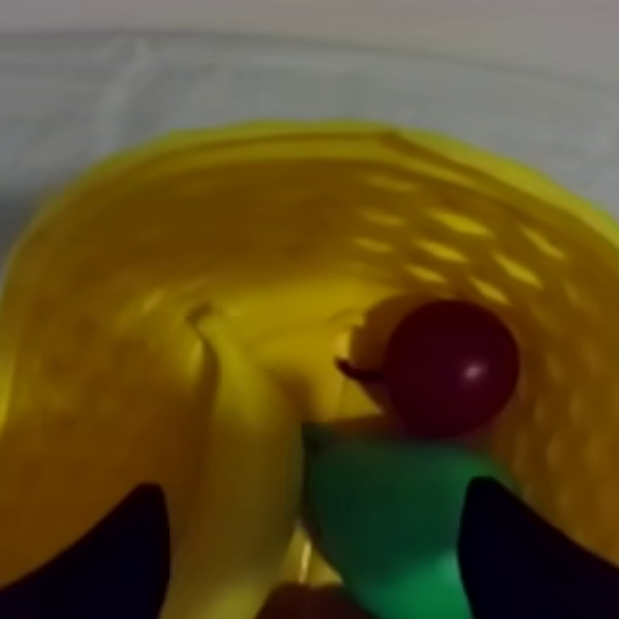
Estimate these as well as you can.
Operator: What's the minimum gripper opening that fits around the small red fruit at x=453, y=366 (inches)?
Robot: 2.1 inches
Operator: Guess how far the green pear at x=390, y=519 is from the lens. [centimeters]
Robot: 20.7 centimeters
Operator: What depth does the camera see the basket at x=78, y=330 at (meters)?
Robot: 0.195 meters
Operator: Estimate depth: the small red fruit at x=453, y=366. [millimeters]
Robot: 229 millimeters
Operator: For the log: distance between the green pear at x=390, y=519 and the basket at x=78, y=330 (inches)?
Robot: 4.8 inches
